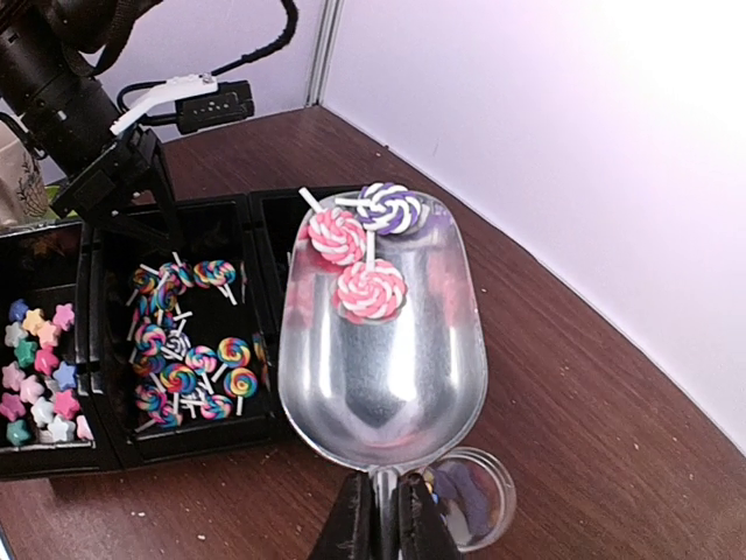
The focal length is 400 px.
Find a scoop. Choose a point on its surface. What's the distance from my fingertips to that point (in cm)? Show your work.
Where the fingertips would meet: pixel (385, 489), depth ≈ 9.2 cm
Scoop: pixel (385, 396), depth ≈ 10.7 cm
Forward = object depth − fingertip depth = 10.7 − 9.2 = 1.5 cm
Right of the fingertips ≈ 0.0 cm
Down from the fingertips ≈ -2.2 cm
Distance = √(forward² + right² + down²) = √(1.5² + 0.0² + (-2.2)²) = 2.7 cm
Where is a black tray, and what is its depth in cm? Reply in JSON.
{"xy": [216, 222], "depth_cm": 28.9}
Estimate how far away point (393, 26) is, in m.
0.59
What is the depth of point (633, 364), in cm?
46.7
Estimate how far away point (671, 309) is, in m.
0.46
